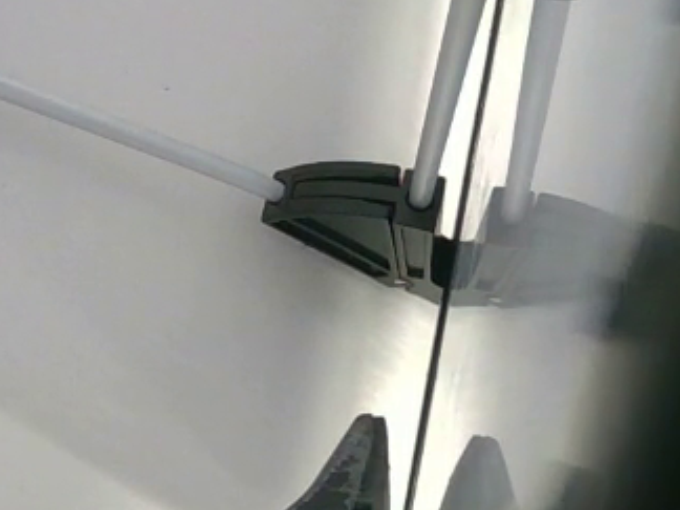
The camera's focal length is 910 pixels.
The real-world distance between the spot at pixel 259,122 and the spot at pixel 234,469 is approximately 3.2 in.
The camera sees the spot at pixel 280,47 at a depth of 9.0 in.
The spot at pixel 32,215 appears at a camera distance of 7.4 in.
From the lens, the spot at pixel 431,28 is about 10.2 in away.
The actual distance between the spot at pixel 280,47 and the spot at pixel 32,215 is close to 3.0 in.
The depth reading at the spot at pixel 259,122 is 8.7 in.
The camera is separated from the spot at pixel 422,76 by 10.0 in.
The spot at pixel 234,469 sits 7.9 in from the camera.
